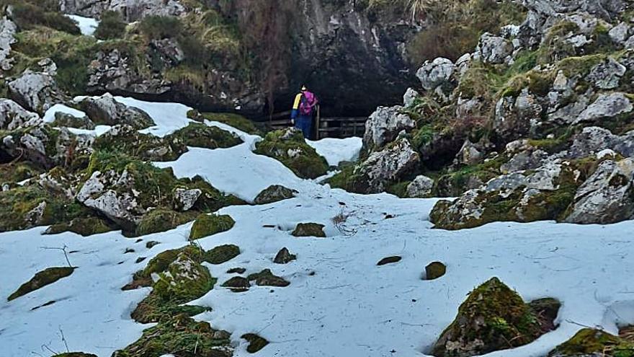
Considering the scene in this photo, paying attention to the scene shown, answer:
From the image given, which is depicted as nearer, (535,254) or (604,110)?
(535,254)

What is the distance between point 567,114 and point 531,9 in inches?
156

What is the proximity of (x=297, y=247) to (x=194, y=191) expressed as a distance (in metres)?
2.85

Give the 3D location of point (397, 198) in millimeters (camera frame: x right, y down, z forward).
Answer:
(1291, 324, 8359)

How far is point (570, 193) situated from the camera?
5.99 metres

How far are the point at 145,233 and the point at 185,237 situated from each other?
2.71 ft

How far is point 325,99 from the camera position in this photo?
696 inches

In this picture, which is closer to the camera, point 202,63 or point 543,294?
point 543,294

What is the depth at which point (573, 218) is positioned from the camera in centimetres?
549

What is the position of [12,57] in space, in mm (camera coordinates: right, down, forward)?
(-8494, -3377, 14516)

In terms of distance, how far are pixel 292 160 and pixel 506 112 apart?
459cm

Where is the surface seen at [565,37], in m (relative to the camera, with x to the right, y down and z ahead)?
(4.56, -2.57, 9.52)

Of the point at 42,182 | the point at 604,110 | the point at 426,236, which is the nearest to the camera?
the point at 426,236

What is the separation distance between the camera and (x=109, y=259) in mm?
6699

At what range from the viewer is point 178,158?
10508 mm

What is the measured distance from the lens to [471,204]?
6.39 meters

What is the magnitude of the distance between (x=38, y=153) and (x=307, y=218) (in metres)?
6.60

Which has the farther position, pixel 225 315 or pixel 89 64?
pixel 89 64

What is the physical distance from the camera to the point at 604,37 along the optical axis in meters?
9.34

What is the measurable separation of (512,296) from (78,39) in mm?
15245

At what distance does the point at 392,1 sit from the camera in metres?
15.7

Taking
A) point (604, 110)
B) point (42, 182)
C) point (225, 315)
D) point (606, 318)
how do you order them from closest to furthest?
1. point (606, 318)
2. point (225, 315)
3. point (604, 110)
4. point (42, 182)

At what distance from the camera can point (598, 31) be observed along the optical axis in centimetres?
941
